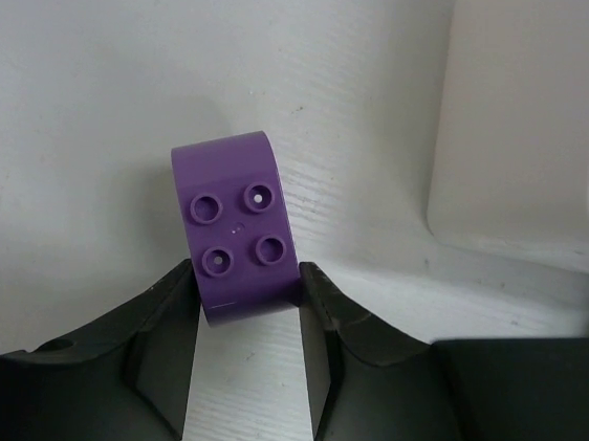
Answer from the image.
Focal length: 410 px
<question>Give me the range from the camera to the purple lego at pixel (226, 178).</question>
<answer>122 mm</answer>
<question>Let's figure out how wide the purple lego at pixel (226, 178) is.</question>
<answer>30 mm</answer>
<question>how big is the purple lego at pixel (226, 178) lengthwise</question>
<answer>56 mm</answer>
